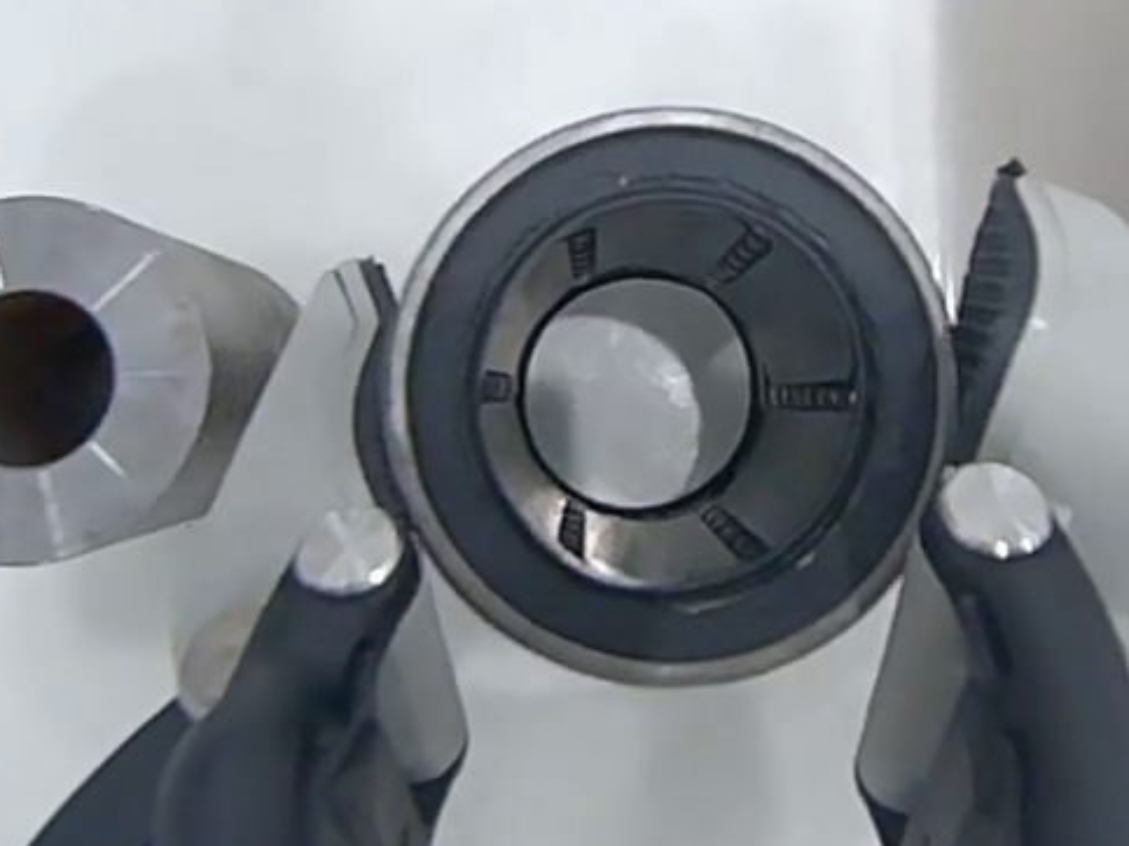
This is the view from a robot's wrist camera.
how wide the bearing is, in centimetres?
5.0 centimeters.
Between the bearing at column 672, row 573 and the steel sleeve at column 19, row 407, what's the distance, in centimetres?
7.4 centimeters.
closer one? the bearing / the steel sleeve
The bearing.
